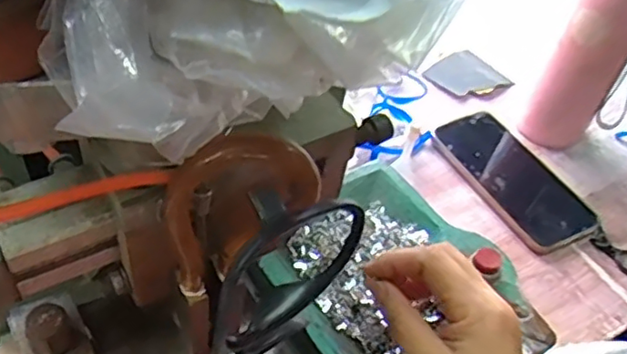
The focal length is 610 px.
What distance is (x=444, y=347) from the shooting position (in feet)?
1.210

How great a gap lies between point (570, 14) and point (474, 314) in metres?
0.349

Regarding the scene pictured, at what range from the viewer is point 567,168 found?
0.650 metres

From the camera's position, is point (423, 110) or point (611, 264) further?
point (423, 110)

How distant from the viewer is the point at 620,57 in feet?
1.993

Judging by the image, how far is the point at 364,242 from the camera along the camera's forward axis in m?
0.475

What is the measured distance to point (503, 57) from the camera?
74.2 cm

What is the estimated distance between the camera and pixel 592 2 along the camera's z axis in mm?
565

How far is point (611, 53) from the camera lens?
0.602 metres

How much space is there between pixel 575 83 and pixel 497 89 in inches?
3.95

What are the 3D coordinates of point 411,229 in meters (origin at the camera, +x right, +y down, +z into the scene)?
(0.074, 0.041, 0.491)

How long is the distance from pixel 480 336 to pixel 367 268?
0.076 meters

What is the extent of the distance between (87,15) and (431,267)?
29.1 cm

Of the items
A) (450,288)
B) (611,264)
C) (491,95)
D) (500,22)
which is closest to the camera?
(450,288)

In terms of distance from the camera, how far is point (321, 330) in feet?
1.355

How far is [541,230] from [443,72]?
22.2 centimetres

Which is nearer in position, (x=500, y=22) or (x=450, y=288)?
(x=450, y=288)

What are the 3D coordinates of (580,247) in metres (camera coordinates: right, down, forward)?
(0.234, 0.063, 0.587)

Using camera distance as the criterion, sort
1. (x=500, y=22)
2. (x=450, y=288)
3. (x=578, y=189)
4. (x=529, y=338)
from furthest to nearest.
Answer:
(x=500, y=22) > (x=578, y=189) > (x=529, y=338) > (x=450, y=288)

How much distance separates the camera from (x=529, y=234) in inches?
23.20

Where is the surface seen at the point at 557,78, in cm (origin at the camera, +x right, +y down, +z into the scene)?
(22.9, -9.4, 62.5)

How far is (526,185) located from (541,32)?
0.159 m

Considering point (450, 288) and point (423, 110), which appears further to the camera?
point (423, 110)
